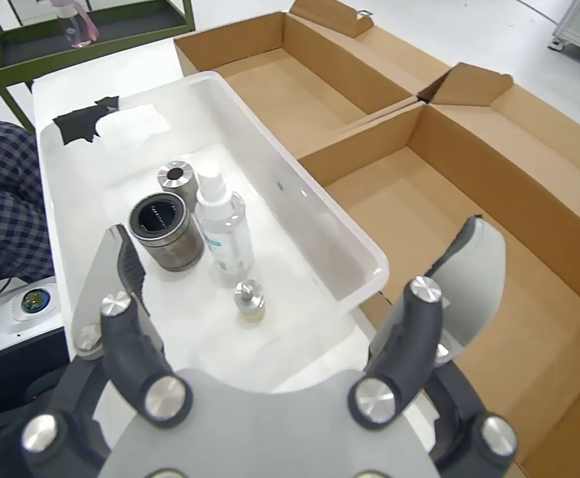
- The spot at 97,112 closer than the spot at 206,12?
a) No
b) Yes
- b
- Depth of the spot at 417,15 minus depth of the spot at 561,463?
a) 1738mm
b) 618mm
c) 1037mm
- a
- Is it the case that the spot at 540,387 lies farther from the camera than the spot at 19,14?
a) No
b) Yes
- a
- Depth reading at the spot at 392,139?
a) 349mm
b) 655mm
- a
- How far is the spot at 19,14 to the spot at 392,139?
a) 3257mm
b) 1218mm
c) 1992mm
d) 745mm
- c
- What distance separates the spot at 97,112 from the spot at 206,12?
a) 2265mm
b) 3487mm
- a
